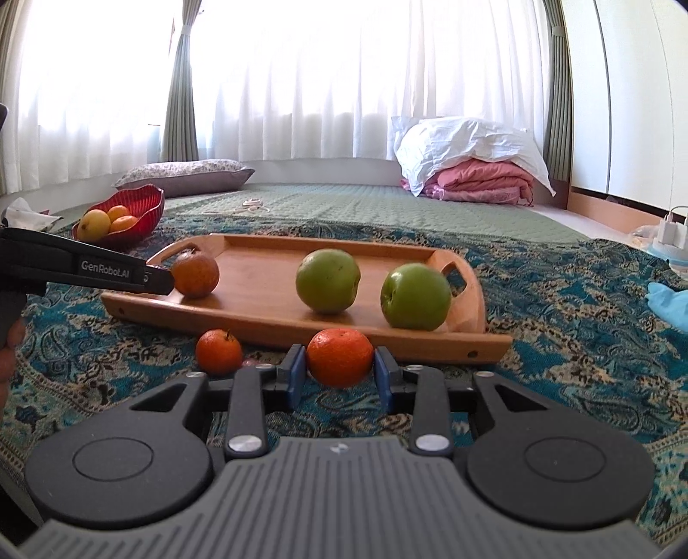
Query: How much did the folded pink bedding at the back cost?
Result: I can't tell from the photo.
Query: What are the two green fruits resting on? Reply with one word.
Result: Tray
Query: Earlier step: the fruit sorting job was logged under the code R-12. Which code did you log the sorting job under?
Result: I logged the sorting job under the code R-12.
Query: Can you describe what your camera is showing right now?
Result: My gripper is holding a small orange fruit in front of a wooden tray with more fruit on it, on a patterned cloth in a bright room with curtained windows.
Query: Depth check: which is nearer the camera, pixel (x=198, y=34) or pixel (x=370, y=413)?
Result: Pixel (x=370, y=413)
Query: camera to the tangerine @ (x=339, y=357) distance pls
Result: 12.8 centimeters
Query: Is pixel (x=525, y=306) set back farther from the camera than pixel (x=380, y=80)? Reply YES or NO.
Result: NO
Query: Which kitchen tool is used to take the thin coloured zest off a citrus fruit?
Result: A zester or fine grater
Query: Which would the camera see as farther away: the tray @ (x=258, y=275) or pixel (x=143, y=116)?
Result: Pixel (x=143, y=116)
